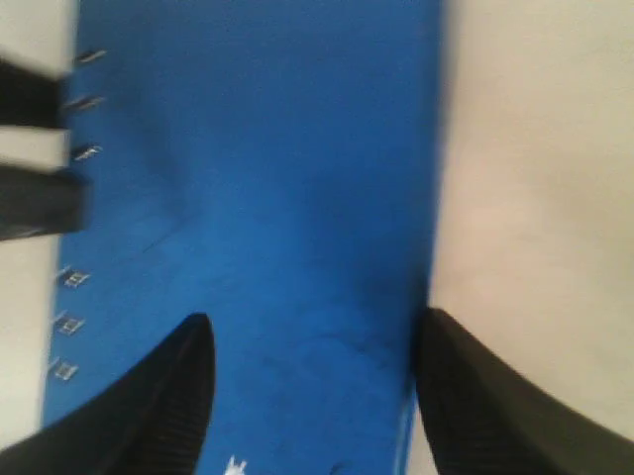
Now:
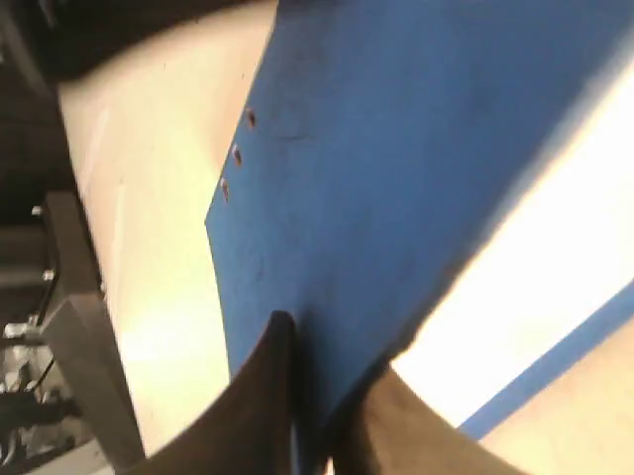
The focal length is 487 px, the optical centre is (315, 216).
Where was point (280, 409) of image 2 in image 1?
on the gripper
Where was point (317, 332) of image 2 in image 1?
on the gripper
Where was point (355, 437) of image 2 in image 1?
on the gripper
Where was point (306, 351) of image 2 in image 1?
on the gripper
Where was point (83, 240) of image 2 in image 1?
out of view
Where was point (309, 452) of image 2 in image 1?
on the gripper
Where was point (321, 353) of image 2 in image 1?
on the gripper
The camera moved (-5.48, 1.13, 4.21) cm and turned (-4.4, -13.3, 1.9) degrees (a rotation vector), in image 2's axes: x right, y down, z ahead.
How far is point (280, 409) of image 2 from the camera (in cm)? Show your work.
Same point in image 1: it moves with the camera, so can't triangulate
Depth by eye ≈ 7.8 cm
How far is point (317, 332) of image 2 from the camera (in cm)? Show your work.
Same point in image 1: it moves with the camera, so can't triangulate
Depth by eye ≈ 10.2 cm
